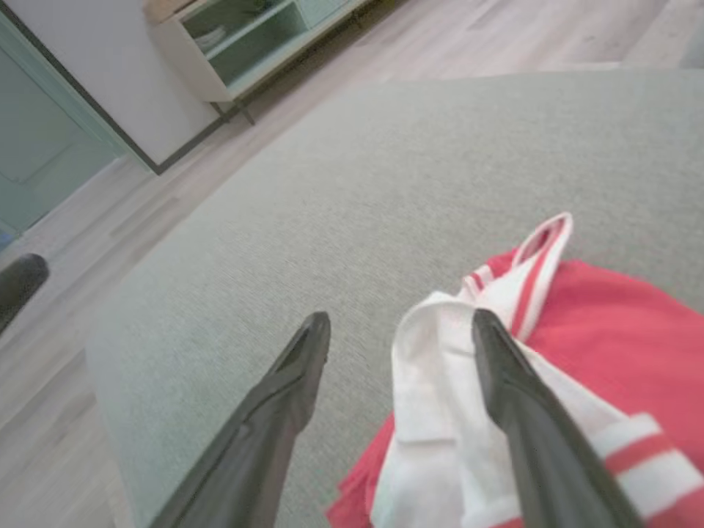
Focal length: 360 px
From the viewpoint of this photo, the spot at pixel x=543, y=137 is 26.2 centimeters away.
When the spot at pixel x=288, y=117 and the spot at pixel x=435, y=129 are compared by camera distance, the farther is the spot at pixel x=288, y=117.
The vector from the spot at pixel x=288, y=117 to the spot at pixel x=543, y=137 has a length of 186.7 centimeters.
